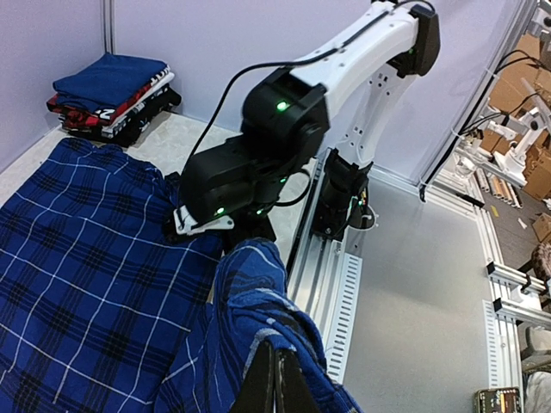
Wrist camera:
How far away does the point at (273, 297) sit from the point where this was shot? No need to be exact.
13 centimeters

Who's closer to the camera, the point at (338, 305) or the point at (115, 121)?
the point at (338, 305)

Quick one: depth of the point at (412, 254)? No need to be exact.
59 centimeters

What is the distance between the camera and the point at (310, 112)? No need to be exact.
26 centimeters

